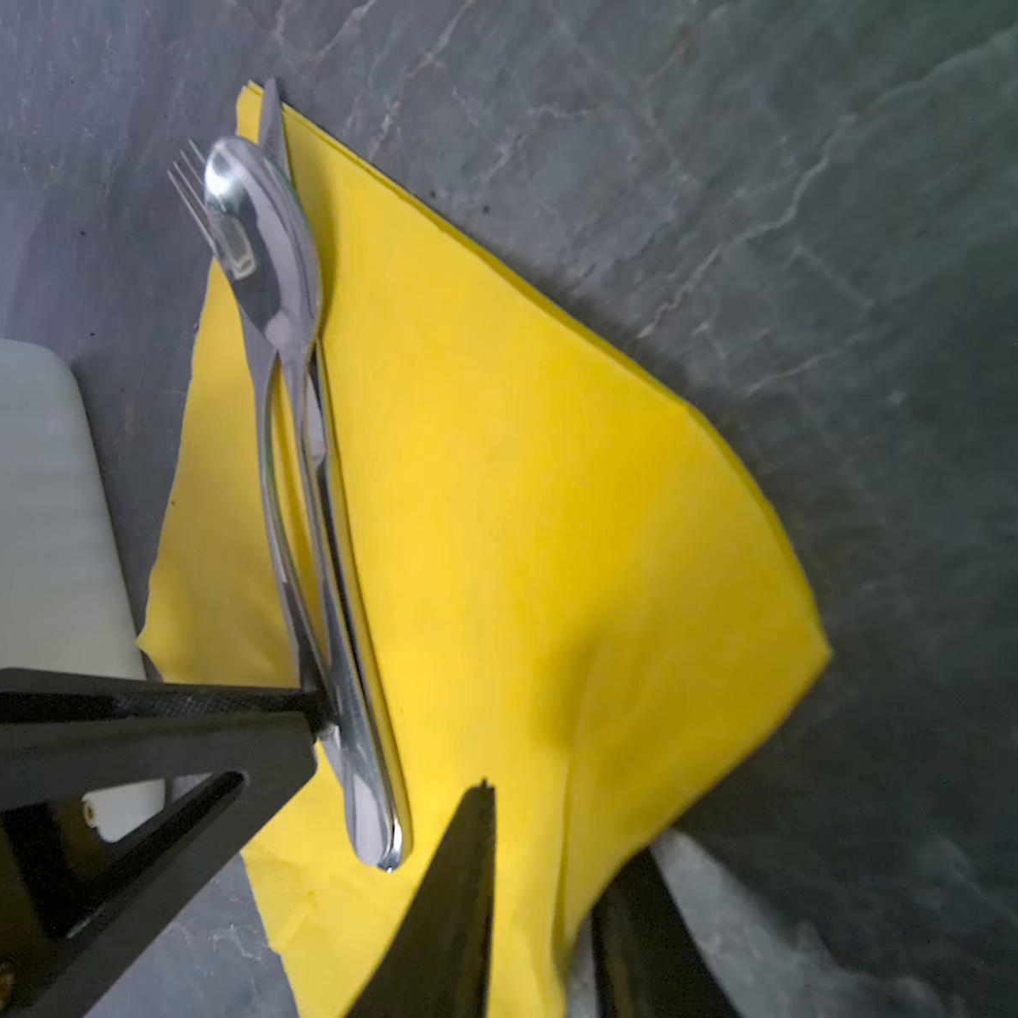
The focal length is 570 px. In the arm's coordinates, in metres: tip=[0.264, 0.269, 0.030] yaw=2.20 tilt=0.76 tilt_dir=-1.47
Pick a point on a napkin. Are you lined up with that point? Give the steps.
Napkin: at (556, 528)
Where the gripper would land, going straight down: (573, 784)
Gap right in the image ≈ -0.005 m
Gap up in the image ≈ 0.044 m
Image right, in the arm's axes = (cos(yaw), sin(yaw)) = (cos(2.20), sin(2.20)) = (-0.589, 0.808)
Image up, in the arm's axes = (-sin(yaw), cos(yaw)) = (-0.808, -0.589)
Move = gap right * image right + gap up * image up = -0.005 * (-0.589, 0.808) + 0.044 * (-0.808, -0.589) = (-0.033, -0.030) m
Target = tip + move = (0.264, 0.269) + (-0.033, -0.030) = (0.231, 0.239) m
Distance to move = sqrt((-0.033)^2 + (-0.030)^2) = 0.045 m
Lined up (within 0.02 m)? 0.045 >= 0.02, so no
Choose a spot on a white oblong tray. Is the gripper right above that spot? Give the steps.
White oblong tray: at (9, 493)
Where the gripper would land, going straight down: (573, 784)
Gap right in the image ≈ -0.255 m
Gap up in the image ≈ 0.035 m
Image right, in the arm's axes = (cos(yaw), sin(yaw)) = (cos(2.20), sin(2.20)) = (-0.589, 0.808)
Image up, in the arm's axes = (-sin(yaw), cos(yaw)) = (-0.808, -0.589)
Move = gap right * image right + gap up * image up = -0.255 * (-0.589, 0.808) + 0.035 * (-0.808, -0.589) = (0.122, -0.227) m
Target = tip + move = (0.264, 0.269) + (0.122, -0.227) = (0.386, 0.042) m
Distance to move = sqrt(0.122^2 + (-0.227)^2) = 0.258 m
Lined up (within 0.02 m)? 0.258 >= 0.02, so no
